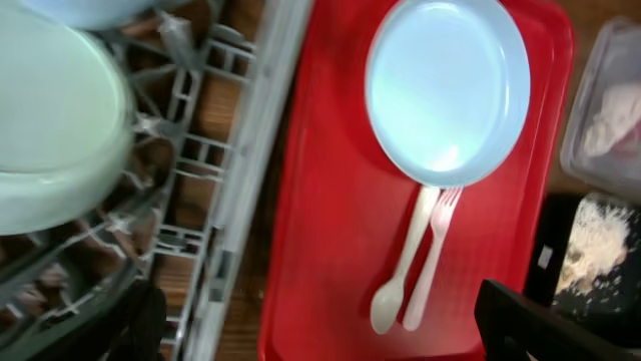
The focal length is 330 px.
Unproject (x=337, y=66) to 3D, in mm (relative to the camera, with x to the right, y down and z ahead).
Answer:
(14, -100, 283)

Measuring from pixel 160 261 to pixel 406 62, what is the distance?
0.893 ft

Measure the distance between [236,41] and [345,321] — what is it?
26.7 centimetres

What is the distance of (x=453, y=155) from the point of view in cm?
32.8

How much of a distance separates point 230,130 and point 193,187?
0.175 ft

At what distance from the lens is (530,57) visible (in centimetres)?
34.9

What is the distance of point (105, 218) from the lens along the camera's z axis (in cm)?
22.4

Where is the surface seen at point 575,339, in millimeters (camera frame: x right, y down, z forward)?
(48, 30, 61)

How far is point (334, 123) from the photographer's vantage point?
288 millimetres

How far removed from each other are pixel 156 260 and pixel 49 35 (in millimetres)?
167

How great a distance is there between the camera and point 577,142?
381 mm

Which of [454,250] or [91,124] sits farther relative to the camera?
[454,250]

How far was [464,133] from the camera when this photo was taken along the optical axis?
1.080 feet

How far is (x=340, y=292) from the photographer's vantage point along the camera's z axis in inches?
12.26

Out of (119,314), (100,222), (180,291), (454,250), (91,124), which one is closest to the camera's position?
(119,314)

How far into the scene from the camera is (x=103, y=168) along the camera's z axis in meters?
0.160

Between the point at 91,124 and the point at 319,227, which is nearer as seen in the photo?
the point at 91,124

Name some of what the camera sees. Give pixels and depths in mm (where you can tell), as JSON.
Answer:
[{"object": "light green bowl", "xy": [50, 119], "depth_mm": 145}, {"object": "light blue bowl", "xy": [90, 8]}]
